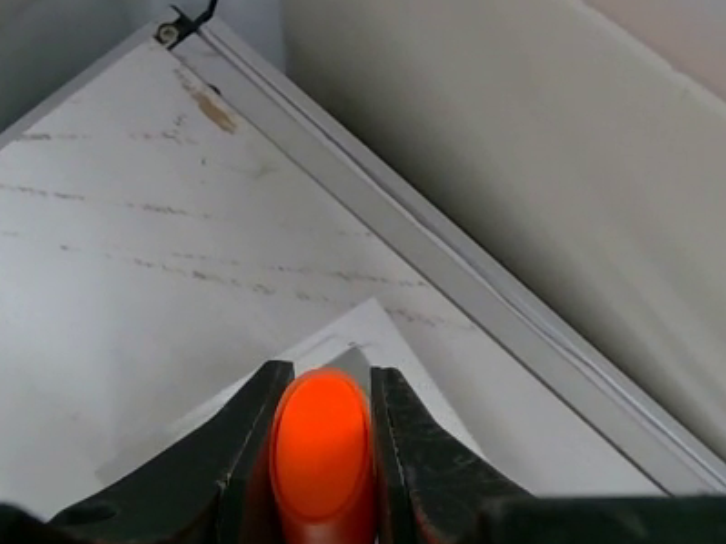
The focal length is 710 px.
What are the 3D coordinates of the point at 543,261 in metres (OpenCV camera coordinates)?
(0.106, -0.006, 0.419)

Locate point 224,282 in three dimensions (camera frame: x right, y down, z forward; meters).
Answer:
(-0.072, 0.006, 0.369)

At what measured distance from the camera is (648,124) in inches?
11.82

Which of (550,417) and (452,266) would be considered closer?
(550,417)

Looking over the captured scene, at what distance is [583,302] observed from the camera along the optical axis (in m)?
0.416

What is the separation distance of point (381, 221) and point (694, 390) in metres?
0.200

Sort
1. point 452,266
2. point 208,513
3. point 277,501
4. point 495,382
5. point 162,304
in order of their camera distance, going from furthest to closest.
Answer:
point 452,266
point 495,382
point 162,304
point 277,501
point 208,513

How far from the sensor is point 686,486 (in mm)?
406

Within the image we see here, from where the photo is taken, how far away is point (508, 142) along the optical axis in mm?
372

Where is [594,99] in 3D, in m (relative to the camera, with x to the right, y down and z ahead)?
(0.101, -0.075, 0.313)

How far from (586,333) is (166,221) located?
256 mm

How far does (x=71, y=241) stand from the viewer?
0.357 meters

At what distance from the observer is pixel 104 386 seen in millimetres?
339

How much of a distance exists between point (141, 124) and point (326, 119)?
0.353ft

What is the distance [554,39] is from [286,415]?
0.251 meters

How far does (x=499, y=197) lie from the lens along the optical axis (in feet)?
1.339

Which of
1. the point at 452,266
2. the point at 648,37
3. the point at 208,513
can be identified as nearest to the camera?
the point at 208,513

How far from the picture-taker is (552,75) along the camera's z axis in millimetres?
321

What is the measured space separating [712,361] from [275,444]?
32.5 centimetres

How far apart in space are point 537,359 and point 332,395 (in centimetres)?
31.9

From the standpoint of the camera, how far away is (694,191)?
30.4 centimetres

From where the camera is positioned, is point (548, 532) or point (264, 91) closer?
point (548, 532)

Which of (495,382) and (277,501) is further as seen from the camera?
(495,382)
